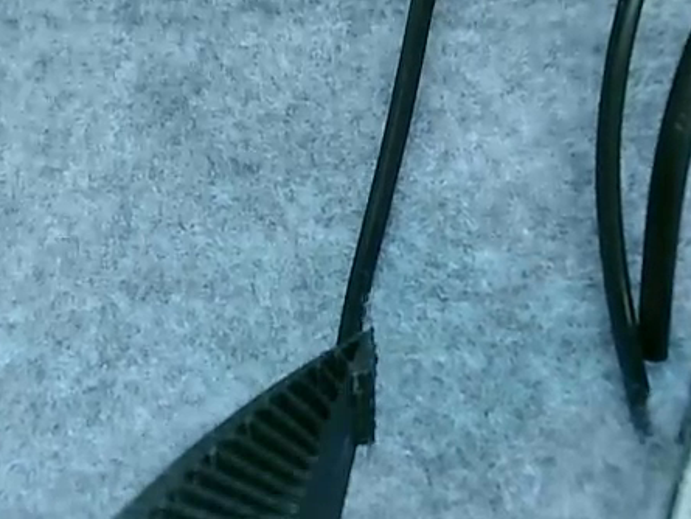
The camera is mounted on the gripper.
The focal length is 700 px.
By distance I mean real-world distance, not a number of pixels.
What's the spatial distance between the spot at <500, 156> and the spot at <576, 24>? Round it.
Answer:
roughly 3 cm
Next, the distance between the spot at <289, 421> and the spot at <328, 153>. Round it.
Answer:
It comes to 6 cm.
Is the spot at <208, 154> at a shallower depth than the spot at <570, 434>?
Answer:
No
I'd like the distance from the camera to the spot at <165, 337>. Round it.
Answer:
I'd estimate 16 cm.
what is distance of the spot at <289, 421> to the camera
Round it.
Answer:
That's 10 cm.
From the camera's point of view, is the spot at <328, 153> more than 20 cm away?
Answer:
No
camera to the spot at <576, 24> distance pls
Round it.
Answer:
It's 13 cm away.
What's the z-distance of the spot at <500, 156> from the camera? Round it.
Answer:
Maybe 14 cm.
